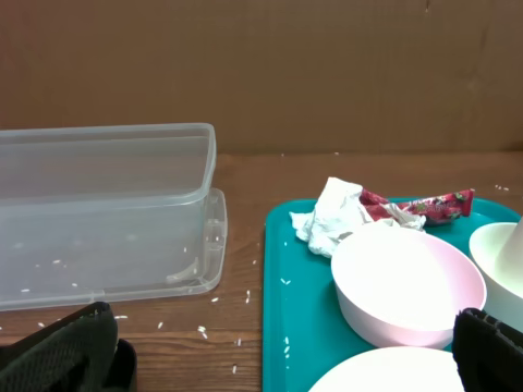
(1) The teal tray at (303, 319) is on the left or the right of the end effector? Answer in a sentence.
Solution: In the photo, the teal tray at (303, 319) is found to the right of the gripper.
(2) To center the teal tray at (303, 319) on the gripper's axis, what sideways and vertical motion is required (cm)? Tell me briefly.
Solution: Go 1.5 cm right and 15.6 cm down.
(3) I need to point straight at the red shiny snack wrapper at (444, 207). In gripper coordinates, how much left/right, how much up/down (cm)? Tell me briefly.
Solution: Move 17.3 cm right and 10.9 cm down.
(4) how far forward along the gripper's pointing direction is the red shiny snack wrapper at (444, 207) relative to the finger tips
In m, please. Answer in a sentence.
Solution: In the pointing direction, the distance still to close between the jaws and the red shiny snack wrapper at (444, 207) is 0.275 m.
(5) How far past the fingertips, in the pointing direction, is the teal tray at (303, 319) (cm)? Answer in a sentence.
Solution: The fingertips would come level with the teal tray at (303, 319) after a forward move of 15.6 cm.
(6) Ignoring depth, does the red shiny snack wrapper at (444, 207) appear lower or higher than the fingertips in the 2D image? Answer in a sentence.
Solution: In the 2D image, the red shiny snack wrapper at (444, 207) appears higher than the fingertips.
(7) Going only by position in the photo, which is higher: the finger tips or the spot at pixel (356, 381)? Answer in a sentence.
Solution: The finger tips are higher in the photo.
